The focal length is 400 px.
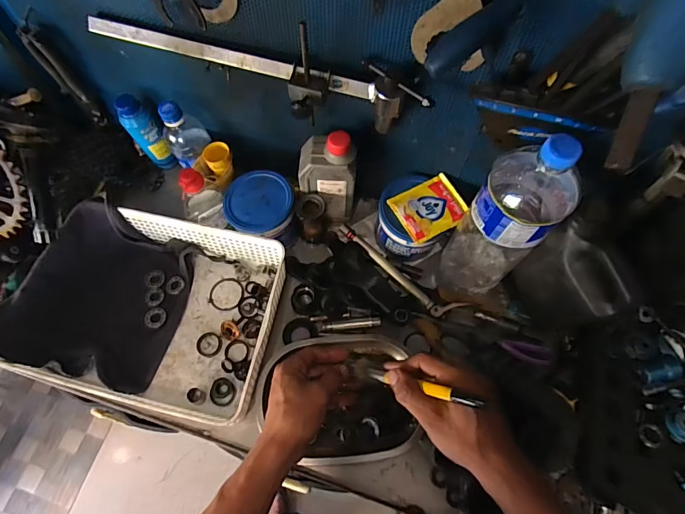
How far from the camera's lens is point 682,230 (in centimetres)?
46.4

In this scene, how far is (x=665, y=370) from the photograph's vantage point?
0.517 meters

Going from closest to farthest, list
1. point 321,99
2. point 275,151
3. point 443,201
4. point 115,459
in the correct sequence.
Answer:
point 321,99 < point 443,201 < point 275,151 < point 115,459

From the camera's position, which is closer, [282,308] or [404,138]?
[404,138]

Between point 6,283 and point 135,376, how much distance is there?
254 mm

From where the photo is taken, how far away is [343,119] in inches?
21.85

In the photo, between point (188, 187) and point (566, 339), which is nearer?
point (188, 187)

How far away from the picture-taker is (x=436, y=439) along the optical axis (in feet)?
1.324

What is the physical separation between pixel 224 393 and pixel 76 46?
0.534m

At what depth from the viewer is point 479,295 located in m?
0.622

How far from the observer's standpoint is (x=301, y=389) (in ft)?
1.463

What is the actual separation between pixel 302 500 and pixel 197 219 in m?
1.052

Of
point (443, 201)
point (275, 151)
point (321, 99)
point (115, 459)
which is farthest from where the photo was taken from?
point (115, 459)

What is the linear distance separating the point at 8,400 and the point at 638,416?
5.600 feet

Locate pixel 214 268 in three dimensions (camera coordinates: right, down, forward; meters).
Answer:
(-0.205, 0.017, 0.634)

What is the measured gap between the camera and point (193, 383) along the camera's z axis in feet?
1.817

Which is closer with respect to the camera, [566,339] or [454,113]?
[454,113]

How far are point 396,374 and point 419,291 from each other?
0.192m

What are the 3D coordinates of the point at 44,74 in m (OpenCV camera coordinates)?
(-0.473, -0.289, 0.606)

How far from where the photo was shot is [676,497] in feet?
1.533

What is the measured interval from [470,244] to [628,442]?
30.7cm

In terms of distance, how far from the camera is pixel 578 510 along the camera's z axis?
51.6 cm

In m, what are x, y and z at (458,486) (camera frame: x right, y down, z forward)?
(0.143, 0.284, 0.522)
